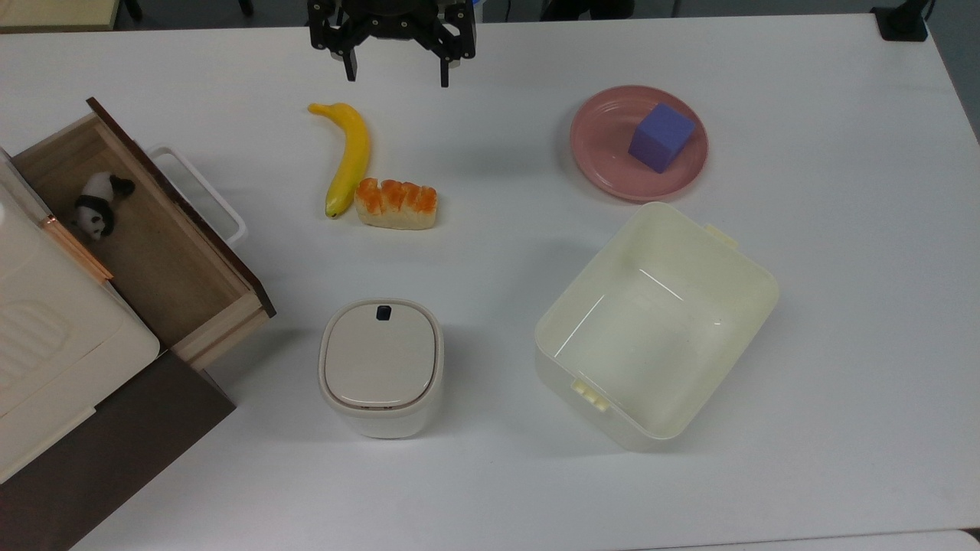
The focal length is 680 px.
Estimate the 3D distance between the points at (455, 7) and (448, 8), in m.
0.006
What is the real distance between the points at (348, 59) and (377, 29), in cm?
6.2
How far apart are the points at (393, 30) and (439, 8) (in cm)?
4.7
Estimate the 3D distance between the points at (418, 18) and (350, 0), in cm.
5.9
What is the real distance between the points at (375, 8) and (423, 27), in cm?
6.3
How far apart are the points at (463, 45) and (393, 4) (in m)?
0.090
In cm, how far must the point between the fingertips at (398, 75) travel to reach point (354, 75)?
4.4
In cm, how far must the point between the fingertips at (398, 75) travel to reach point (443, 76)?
5.0
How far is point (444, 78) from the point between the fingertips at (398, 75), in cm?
5.0
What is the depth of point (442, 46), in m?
0.626
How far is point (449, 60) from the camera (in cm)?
64.3
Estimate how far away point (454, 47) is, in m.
0.635
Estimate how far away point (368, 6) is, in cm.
55.4
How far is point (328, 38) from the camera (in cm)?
63.0
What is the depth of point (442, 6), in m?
0.591
